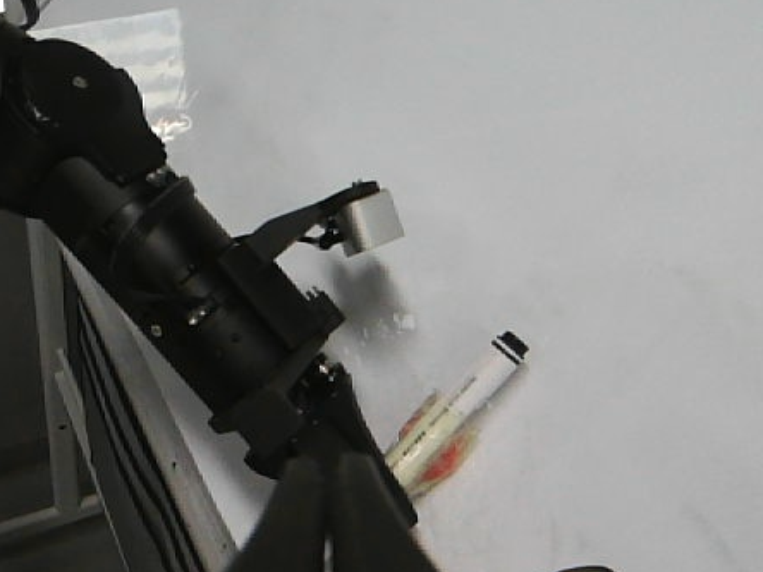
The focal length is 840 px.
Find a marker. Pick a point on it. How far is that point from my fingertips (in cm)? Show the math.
Where the fingertips would meet: pixel (336, 516), depth ≈ 11.7 cm
Marker: pixel (433, 444), depth ≈ 37.4 cm
Forward = object depth − fingertip depth = 37.4 − 11.7 = 25.7 cm
Right of the fingertips ≈ 4.5 cm
Down from the fingertips ≈ 3.8 cm
Straight-line distance = √(forward² + right² + down²) = √(25.7² + 4.5² + 3.8²) = 26.4 cm
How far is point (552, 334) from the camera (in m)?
0.372
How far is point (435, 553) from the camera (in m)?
0.365
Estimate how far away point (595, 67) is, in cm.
40.0
